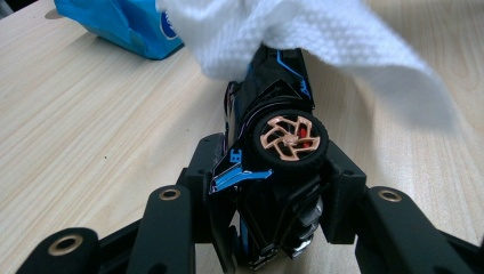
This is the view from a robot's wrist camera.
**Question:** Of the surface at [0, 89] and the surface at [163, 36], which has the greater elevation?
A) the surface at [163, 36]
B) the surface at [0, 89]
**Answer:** A

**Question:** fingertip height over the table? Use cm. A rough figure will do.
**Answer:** 3 cm

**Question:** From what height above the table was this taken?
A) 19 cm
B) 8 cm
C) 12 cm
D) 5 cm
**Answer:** C

